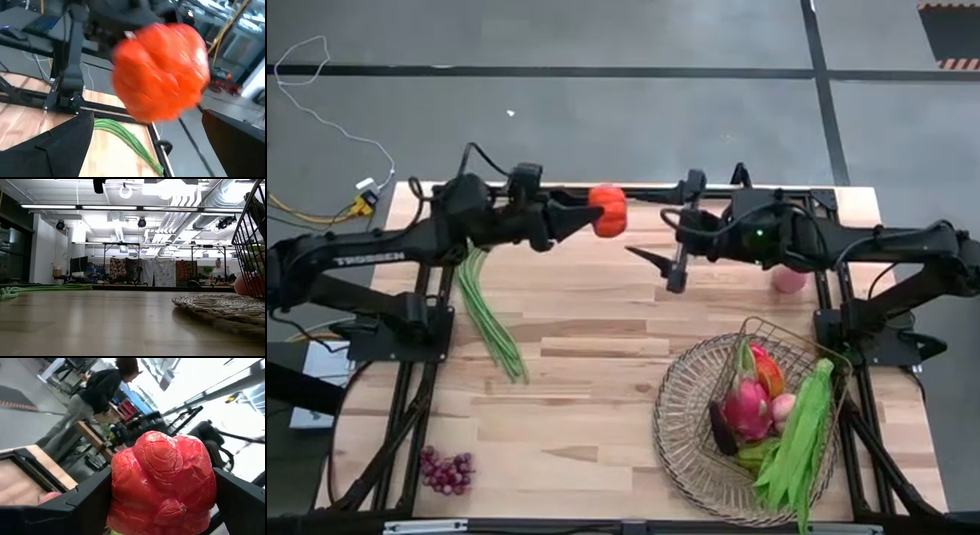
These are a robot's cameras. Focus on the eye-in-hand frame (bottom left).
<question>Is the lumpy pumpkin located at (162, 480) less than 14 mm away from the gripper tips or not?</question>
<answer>nope</answer>
